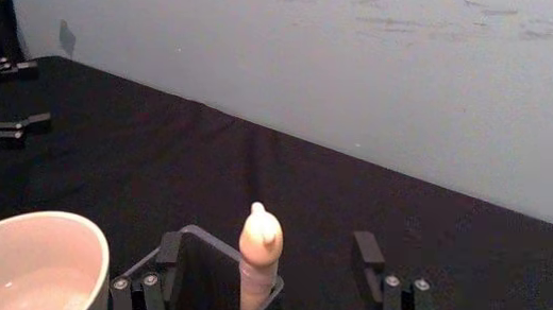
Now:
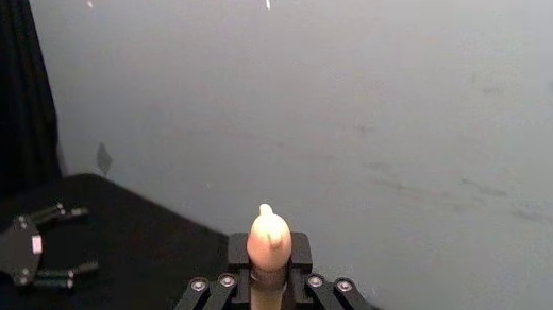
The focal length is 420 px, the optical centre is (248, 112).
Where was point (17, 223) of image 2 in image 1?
out of view
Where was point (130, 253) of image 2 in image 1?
[98, 123]
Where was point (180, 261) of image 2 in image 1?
[152, 128]
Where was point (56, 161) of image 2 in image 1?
[17, 45]
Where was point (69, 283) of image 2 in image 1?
[17, 135]
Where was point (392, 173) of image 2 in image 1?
[384, 5]
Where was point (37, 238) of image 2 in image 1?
out of view
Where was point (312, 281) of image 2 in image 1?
on the gripper
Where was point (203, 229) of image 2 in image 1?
[177, 99]
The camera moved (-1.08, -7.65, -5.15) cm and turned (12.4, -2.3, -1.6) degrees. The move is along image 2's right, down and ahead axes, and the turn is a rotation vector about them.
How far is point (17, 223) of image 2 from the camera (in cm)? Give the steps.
Same point in image 1: out of view, so can't triangulate
Estimated depth ≈ 44.5 cm
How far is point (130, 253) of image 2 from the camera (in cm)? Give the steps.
Same point in image 1: (98, 123)
Lens distortion: small
Without the rotation = (98, 123) rotated by (-12.4, 2.3, 1.6) degrees = (111, 211)
Disparity in y = 211 − 253 = -42 px
Pixels from centre = 211 − 112 = 99 px
Depth = (focal length × move down − pixels from centre × move ahead) / disparity = (420 × (-7.65) − 99 × (-5.15)) / (-42) = (-3213 − (-509.85)) / (-42) = -2703.15 / (-42) = 64.4 cm
